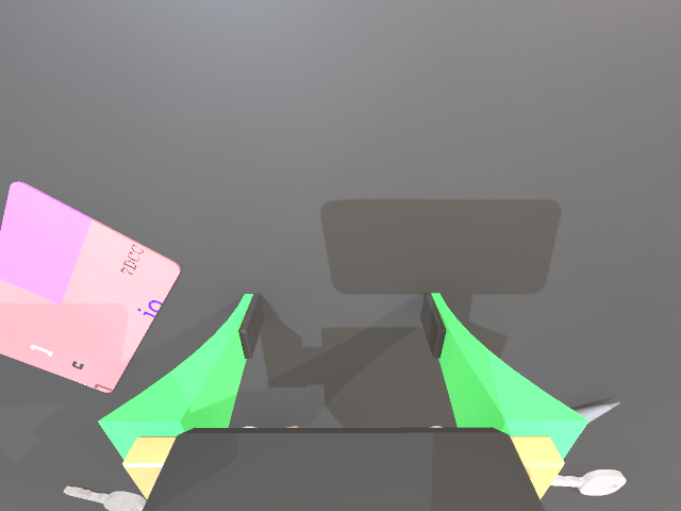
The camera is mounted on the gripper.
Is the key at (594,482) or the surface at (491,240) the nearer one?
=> The surface at (491,240).
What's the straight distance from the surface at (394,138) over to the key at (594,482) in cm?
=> ~23.5cm.
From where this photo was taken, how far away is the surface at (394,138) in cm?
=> ~8.8cm.
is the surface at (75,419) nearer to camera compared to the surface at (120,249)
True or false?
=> False.
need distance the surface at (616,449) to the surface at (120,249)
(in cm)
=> ~26.3cm.
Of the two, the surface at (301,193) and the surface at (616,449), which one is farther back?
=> The surface at (616,449).
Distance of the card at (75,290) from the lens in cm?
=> ~11.3cm.
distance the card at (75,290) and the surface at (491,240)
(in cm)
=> ~15.1cm.
